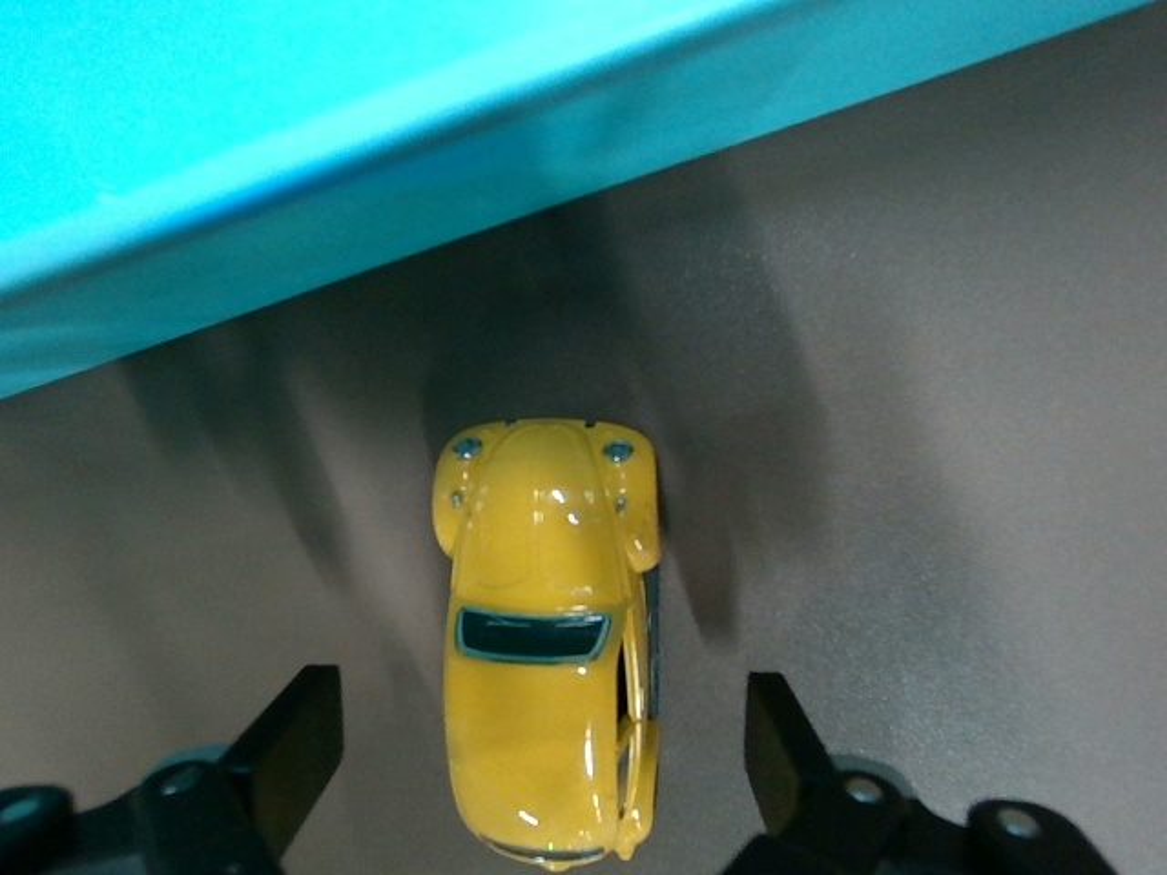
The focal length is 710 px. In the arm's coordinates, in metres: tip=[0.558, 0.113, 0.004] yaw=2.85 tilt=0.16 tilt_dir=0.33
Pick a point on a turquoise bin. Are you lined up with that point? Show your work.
Turquoise bin: at (274, 163)
Spot straight below the gripper: (544, 712)
Offset right in the picture ≈ -0.014 m
Offset up in the picture ≈ 0.107 m
Picture right, in the arm's axes = (cos(yaw), sin(yaw)) = (cos(2.85), sin(2.85)) = (-0.958, 0.287)
Picture up, in the arm's axes = (-sin(yaw), cos(yaw)) = (-0.287, -0.958)
Move = offset right × picture right + offset up × picture up = -0.014 × (-0.958, 0.287) + 0.107 × (-0.287, -0.958) = (-0.017, -0.107) m
New position = tip + move = (0.558, 0.113) + (-0.017, -0.107) = (0.541, 0.006) m
Length of the move = √((-0.017)² + (-0.107)²) = 0.108 m
Lined up (within 0.02 m)? 0.108 ≥ 0.02, so no
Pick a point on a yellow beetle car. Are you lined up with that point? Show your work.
Yellow beetle car: at (542, 637)
Spot straight below the gripper: (544, 712)
Offset right in the picture ≈ 0.004 m
Offset up in the picture ≈ 0.028 m
Picture right, in the arm's axes = (cos(yaw), sin(yaw)) = (cos(2.85), sin(2.85)) = (-0.958, 0.287)
Picture up, in the arm's axes = (-sin(yaw), cos(yaw)) = (-0.287, -0.958)
Move = offset right × picture right + offset up × picture up = 0.004 × (-0.958, 0.287) + 0.028 × (-0.287, -0.958) = (-0.012, -0.026) m
New position = tip + move = (0.558, 0.113) + (-0.012, -0.026) = (0.546, 0.087) m
Length of the move = √((-0.012)² + (-0.026)²) = 0.029 m
Lined up (within 0.02 m)? 0.029 ≥ 0.02, so no
